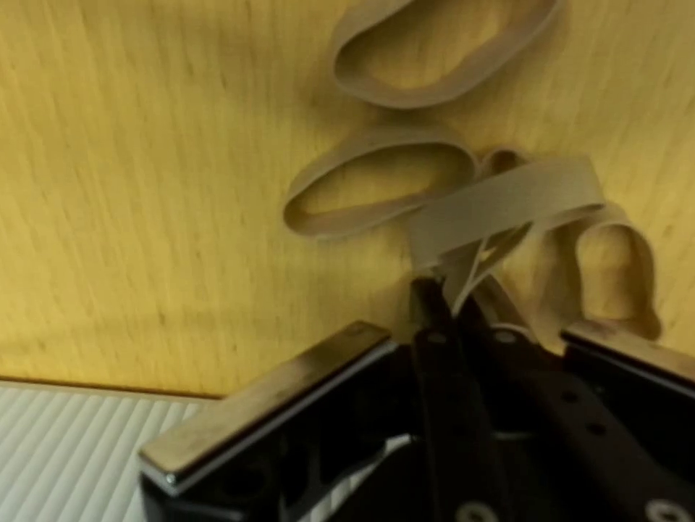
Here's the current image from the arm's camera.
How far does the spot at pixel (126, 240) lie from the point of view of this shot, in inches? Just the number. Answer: 6.5
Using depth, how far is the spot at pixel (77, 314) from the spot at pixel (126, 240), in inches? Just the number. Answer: 1.6
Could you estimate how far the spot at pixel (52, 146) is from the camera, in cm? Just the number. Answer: 14.9
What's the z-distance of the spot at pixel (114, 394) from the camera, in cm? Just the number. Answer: 20.5
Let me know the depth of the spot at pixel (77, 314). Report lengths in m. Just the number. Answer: 0.185
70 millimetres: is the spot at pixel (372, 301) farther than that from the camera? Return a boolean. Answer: true
